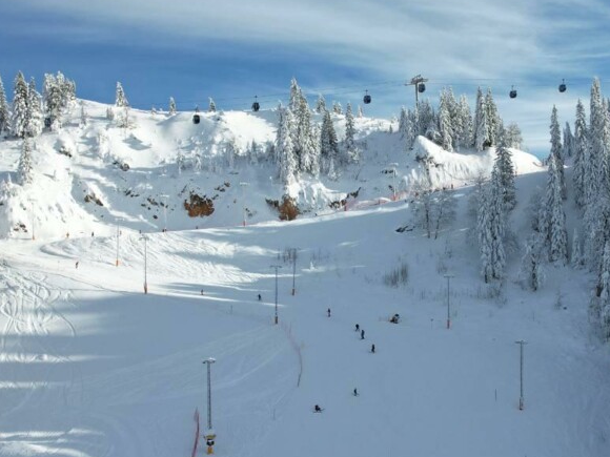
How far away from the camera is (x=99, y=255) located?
8031 centimetres

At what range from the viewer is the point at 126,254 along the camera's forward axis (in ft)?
266

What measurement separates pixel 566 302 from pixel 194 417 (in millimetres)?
40881

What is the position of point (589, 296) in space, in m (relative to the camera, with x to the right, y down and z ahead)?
(29.83, 7.14, 63.42)

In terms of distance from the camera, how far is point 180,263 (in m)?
80.0

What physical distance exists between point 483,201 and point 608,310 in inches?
983

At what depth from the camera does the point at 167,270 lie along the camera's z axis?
255 ft

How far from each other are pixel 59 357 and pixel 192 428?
18850mm

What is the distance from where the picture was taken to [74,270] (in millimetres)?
73119

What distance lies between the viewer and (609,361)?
168 ft

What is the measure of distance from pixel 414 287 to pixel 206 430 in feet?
126

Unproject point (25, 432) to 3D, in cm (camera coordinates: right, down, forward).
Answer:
(-1723, 1299, 4321)

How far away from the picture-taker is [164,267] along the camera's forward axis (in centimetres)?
7849

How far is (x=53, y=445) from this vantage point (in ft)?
133

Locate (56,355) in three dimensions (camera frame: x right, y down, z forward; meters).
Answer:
(-19.33, 10.30, 54.57)

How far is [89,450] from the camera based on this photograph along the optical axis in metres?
39.3
